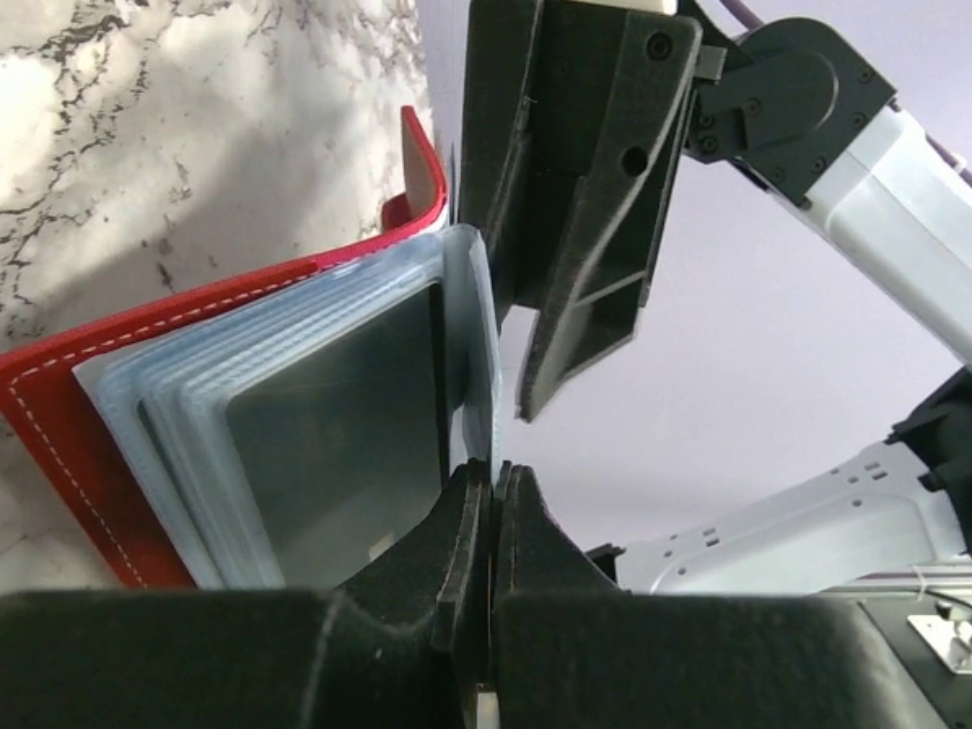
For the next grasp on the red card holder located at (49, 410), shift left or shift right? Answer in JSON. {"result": "left"}
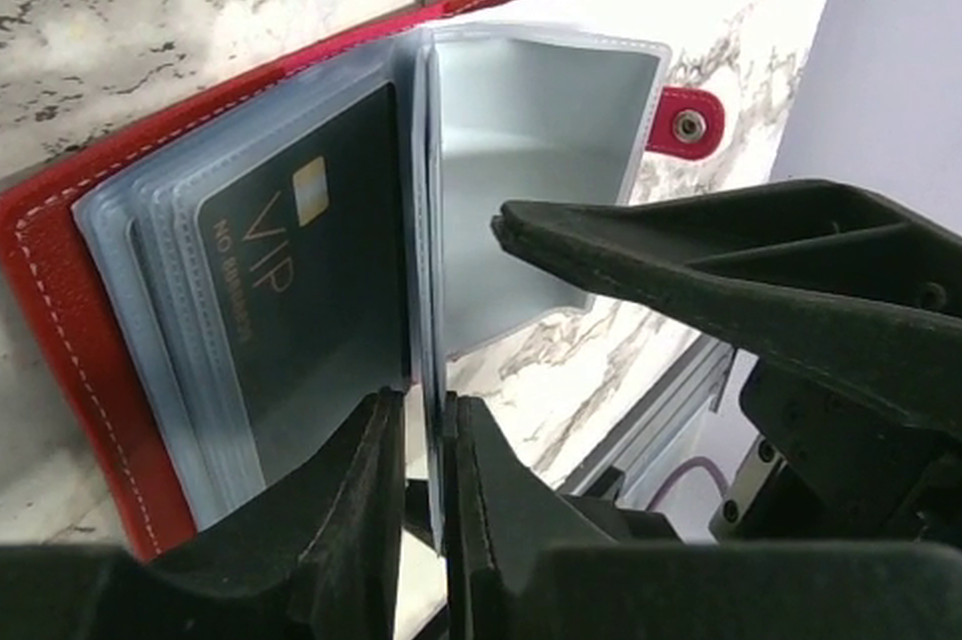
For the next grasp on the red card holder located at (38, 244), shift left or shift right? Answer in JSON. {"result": "left"}
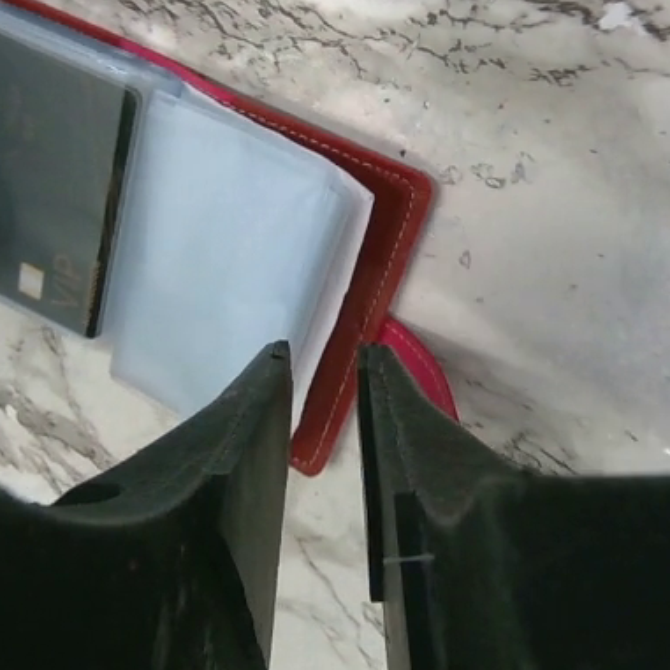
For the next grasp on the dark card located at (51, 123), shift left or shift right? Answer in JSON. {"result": "left"}
